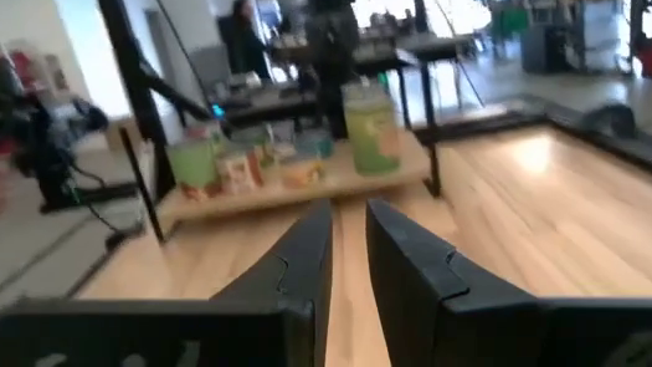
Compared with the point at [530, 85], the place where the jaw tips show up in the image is lower.
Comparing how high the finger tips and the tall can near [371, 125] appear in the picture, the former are lower.
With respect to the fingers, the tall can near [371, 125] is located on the right.
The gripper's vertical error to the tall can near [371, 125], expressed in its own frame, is 10.6 centimeters down.
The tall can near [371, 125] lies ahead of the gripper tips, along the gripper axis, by 41.4 centimeters.
